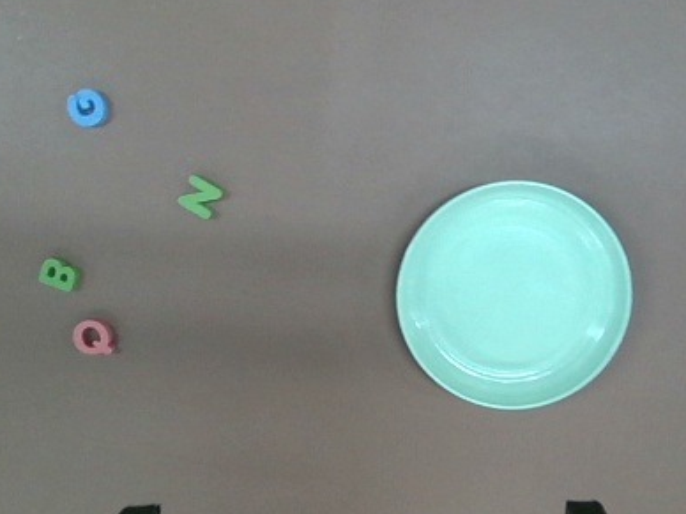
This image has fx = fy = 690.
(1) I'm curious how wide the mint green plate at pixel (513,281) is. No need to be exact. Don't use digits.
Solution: Twenty centimetres.
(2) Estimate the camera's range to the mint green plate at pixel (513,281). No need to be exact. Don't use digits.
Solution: Sixty centimetres.
